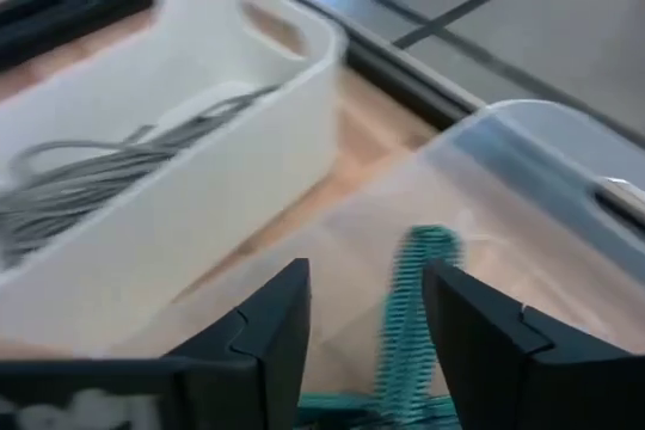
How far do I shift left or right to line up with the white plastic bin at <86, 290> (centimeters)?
10.5 cm left.
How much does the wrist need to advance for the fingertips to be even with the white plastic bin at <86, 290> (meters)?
Around 0.029 m.
